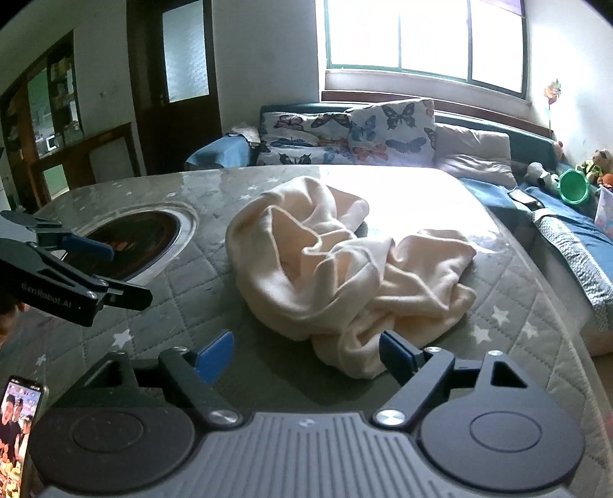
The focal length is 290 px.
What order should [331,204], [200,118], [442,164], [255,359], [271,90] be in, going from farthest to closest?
[200,118] → [271,90] → [442,164] → [331,204] → [255,359]

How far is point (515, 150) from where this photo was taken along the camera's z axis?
1.57 m

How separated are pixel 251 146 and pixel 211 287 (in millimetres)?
1634

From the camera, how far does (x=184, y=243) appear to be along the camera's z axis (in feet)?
1.21

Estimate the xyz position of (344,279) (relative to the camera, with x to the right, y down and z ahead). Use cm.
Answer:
(2.5, 0.9, 18.7)

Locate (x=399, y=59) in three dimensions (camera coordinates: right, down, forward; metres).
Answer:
(0.863, -1.946, 2.061)

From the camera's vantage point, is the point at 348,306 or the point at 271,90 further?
the point at 271,90

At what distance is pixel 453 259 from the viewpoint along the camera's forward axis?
0.27 metres

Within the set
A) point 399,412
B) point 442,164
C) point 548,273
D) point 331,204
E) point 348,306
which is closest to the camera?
point 399,412

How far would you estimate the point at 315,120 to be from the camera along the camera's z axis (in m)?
1.69

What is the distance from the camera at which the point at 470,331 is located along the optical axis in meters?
0.23

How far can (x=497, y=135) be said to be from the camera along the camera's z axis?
1508mm

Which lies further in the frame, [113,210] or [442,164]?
[442,164]

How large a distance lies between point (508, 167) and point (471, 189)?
543 mm

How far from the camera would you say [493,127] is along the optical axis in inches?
62.16

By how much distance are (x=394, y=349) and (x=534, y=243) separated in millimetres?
1656

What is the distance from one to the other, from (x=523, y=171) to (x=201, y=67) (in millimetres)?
2854

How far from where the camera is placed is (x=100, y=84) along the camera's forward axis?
1.76 meters

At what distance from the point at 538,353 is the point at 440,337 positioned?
4.24 inches

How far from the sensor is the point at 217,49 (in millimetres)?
1631

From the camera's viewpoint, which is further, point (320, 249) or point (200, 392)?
point (320, 249)

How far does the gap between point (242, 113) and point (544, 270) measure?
7.454ft

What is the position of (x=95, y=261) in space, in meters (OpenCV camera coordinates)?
(-0.325, -0.007, 0.350)
